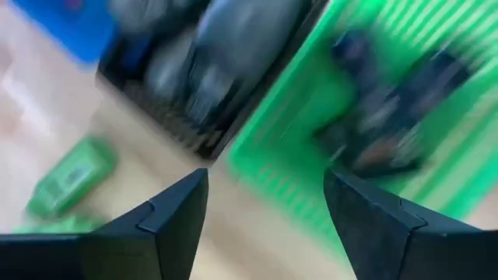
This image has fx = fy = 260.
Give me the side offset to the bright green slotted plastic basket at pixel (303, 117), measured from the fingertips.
right: 3.2 centimetres
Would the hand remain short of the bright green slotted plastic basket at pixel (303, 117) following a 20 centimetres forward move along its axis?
no
